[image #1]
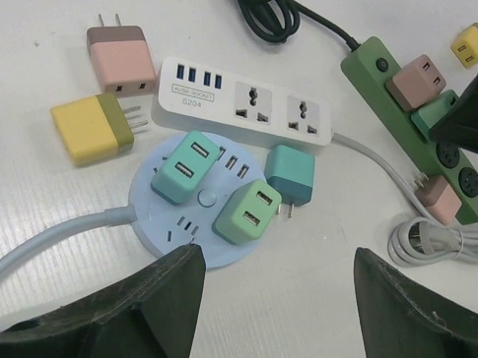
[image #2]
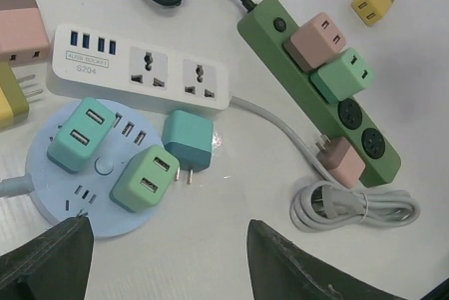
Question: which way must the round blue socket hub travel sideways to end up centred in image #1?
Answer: Right

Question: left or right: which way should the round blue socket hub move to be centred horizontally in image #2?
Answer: Right

